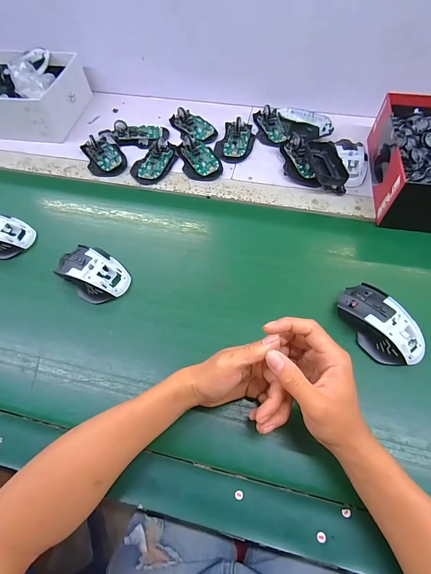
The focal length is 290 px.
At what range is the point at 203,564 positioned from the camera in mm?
405

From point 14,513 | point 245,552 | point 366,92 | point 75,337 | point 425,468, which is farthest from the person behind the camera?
point 366,92

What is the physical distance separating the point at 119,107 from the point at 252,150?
340 millimetres

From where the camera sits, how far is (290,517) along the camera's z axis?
301 millimetres

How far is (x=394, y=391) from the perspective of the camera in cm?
36.2

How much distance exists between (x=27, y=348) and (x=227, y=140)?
1.680ft

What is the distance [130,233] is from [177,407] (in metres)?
0.295

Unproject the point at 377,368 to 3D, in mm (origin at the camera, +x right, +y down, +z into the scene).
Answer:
(205, 102, 371)

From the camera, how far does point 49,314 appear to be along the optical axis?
42.2 cm

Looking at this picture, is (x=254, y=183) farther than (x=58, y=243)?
Yes

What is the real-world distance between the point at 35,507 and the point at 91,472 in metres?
0.049

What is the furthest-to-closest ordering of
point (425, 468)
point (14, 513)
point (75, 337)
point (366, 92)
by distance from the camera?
1. point (366, 92)
2. point (75, 337)
3. point (425, 468)
4. point (14, 513)

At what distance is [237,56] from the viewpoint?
800 millimetres

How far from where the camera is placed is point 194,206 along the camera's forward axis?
1.718 ft

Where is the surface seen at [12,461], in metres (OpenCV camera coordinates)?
(-0.230, 0.197, 0.332)

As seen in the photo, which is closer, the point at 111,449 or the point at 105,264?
the point at 111,449

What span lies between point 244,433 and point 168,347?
5.76 inches

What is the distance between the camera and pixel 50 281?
0.451 metres

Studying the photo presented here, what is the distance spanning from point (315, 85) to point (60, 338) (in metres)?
0.882

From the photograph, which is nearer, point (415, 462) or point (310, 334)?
point (310, 334)

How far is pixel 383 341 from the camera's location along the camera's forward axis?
358mm

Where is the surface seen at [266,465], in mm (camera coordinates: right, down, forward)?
(58, 201, 330)

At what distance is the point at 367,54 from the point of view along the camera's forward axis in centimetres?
73.5
